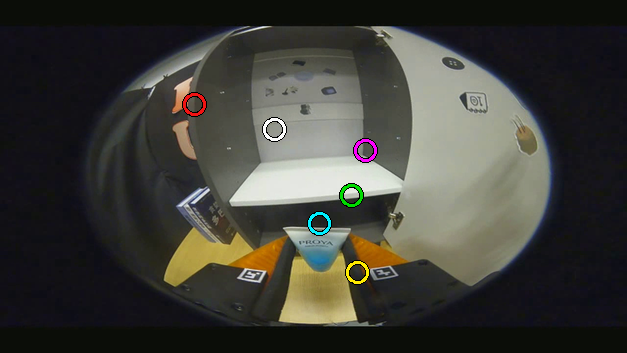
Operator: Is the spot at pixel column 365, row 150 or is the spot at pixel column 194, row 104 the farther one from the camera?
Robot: spot at pixel column 365, row 150
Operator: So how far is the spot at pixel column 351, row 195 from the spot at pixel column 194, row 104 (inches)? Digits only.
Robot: 14.2
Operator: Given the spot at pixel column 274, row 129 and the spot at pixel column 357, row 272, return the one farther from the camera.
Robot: spot at pixel column 274, row 129
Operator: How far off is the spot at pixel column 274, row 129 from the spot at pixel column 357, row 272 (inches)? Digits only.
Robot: 21.1
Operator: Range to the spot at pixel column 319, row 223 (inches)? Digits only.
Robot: 20.7
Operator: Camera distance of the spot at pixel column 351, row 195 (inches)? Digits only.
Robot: 13.2
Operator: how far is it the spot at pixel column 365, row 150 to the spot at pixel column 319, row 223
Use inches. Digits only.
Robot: 13.3
